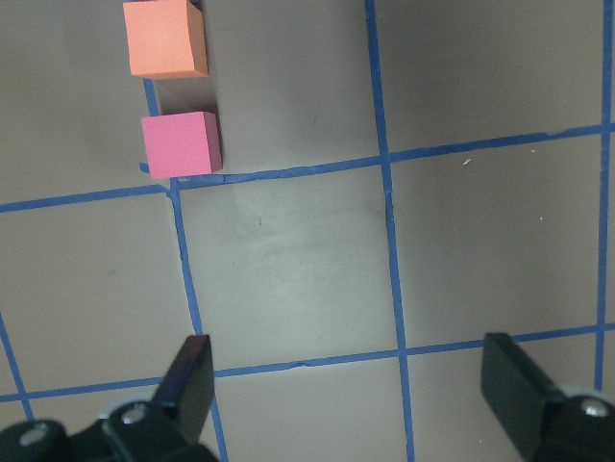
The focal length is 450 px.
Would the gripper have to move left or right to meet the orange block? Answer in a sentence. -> Relative to the gripper, the orange block is on the left.
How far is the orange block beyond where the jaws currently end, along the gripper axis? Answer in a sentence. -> Ignoring sideways offset, the orange block is ahead of the fingertips along the tool axis by 0.283 m.
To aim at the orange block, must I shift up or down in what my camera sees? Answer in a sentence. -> Going by the hand-eye camera, the hand must shift toward the orange block up.
